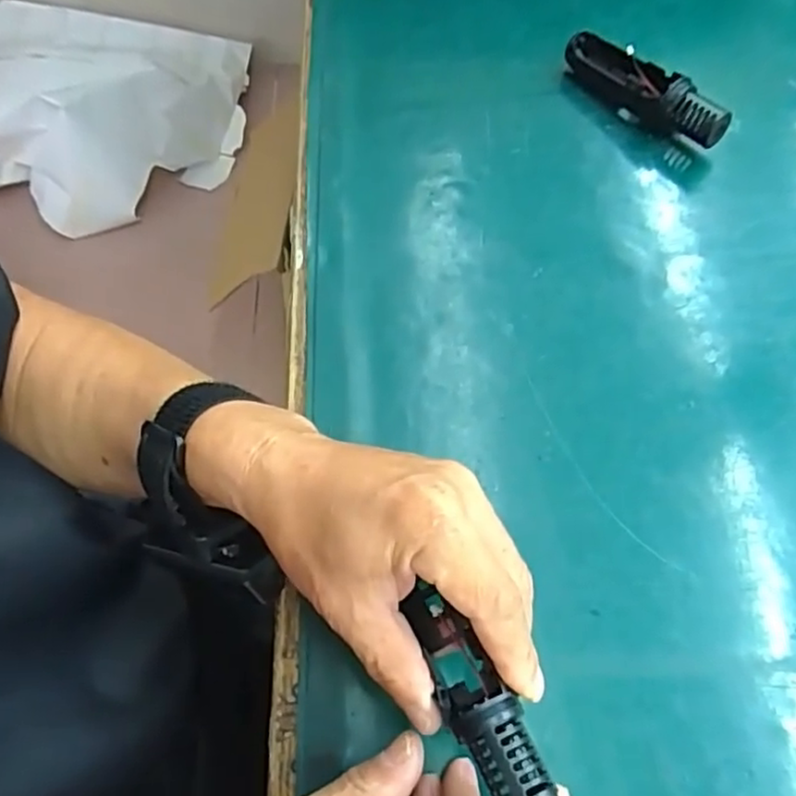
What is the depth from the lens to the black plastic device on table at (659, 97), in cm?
44.0
